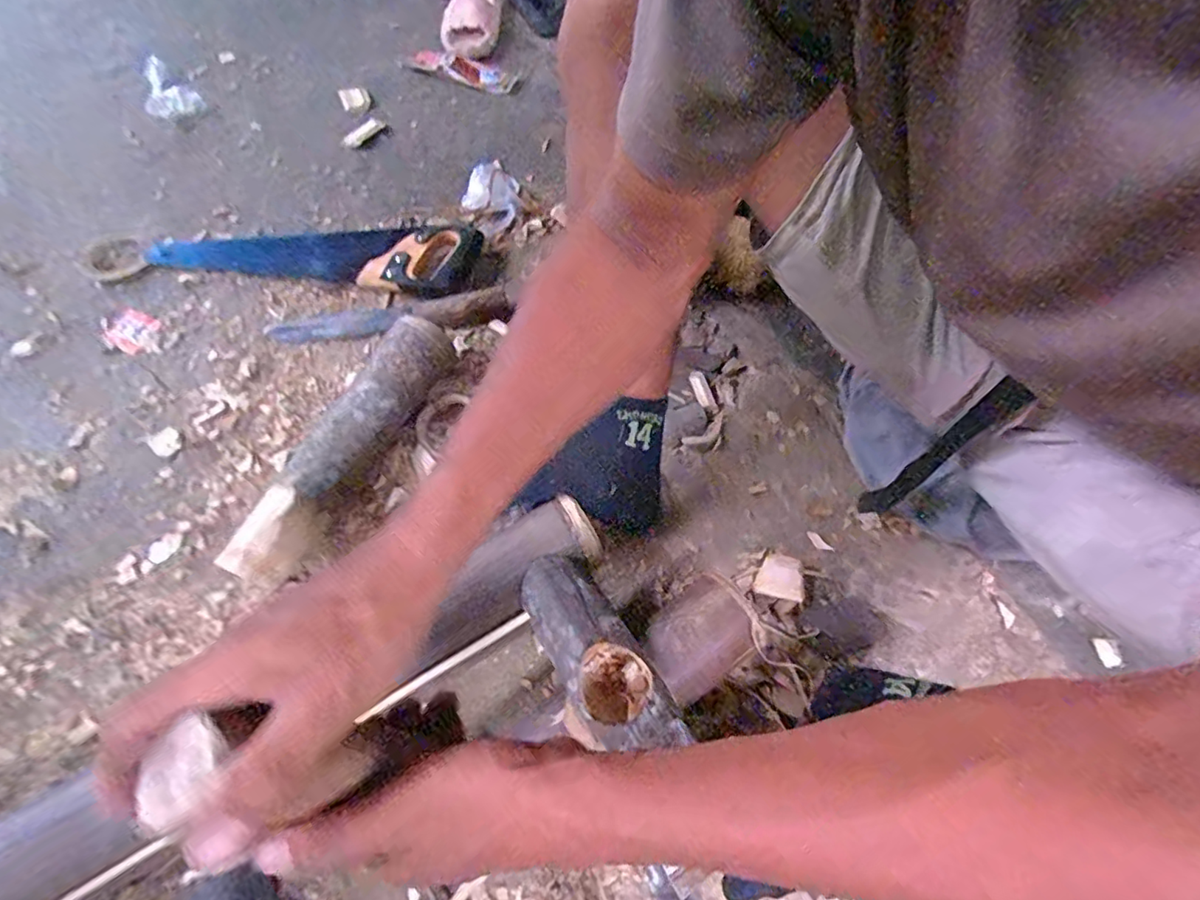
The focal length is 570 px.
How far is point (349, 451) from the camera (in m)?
0.586
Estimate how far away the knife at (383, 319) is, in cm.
73.6
